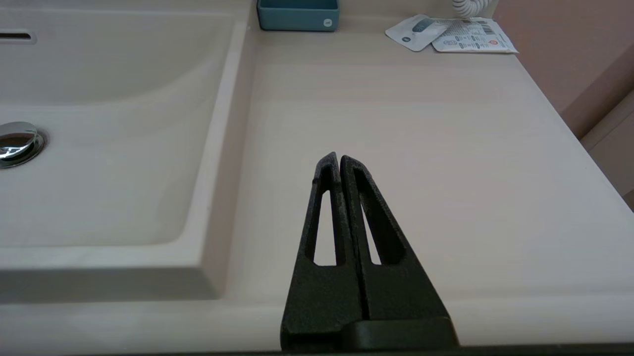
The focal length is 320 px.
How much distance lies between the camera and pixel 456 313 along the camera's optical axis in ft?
0.77

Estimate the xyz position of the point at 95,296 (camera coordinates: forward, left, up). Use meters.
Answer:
(0.229, 0.164, -0.085)

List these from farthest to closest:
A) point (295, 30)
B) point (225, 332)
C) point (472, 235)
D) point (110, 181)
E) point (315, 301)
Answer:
point (295, 30), point (110, 181), point (472, 235), point (225, 332), point (315, 301)

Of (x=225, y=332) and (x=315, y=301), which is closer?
(x=315, y=301)

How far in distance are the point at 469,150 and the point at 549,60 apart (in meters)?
0.42

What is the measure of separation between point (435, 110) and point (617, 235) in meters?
0.21

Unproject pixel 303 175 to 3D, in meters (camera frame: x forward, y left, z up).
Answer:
(0.314, 0.015, 0.006)

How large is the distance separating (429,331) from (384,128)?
1.016 ft

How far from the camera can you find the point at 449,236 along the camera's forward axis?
277mm

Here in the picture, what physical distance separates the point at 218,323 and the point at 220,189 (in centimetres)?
10.1

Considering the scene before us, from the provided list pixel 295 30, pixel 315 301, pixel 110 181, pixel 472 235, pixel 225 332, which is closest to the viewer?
pixel 315 301

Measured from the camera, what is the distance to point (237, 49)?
350 mm

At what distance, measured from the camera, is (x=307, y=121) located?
35.8cm

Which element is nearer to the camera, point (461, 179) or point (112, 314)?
point (112, 314)

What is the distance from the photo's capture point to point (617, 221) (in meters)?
0.29

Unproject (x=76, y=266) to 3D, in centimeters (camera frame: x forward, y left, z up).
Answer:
(19.7, 15.4, -5.4)

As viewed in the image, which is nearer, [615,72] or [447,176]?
[447,176]

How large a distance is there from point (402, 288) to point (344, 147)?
0.888 feet

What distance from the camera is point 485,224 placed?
0.936ft

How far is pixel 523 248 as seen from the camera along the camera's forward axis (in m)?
0.27

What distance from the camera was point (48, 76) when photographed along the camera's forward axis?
41.6 centimetres

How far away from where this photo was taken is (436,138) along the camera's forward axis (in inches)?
13.67

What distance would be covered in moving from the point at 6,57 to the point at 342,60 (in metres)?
0.44
